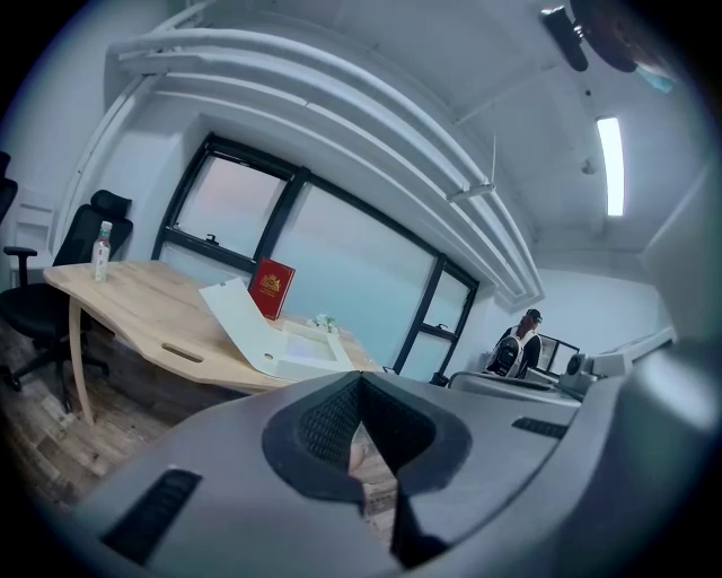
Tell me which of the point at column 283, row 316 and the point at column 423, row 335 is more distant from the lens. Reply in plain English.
As for the point at column 283, row 316 and the point at column 423, row 335, the farther away is the point at column 423, row 335.

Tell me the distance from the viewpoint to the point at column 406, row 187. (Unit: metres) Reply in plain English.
The point at column 406, row 187 has a depth from the camera of 1.28 m.

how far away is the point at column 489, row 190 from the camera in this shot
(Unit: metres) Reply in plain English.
The estimated depth of the point at column 489, row 190 from the camera is 0.89 m.

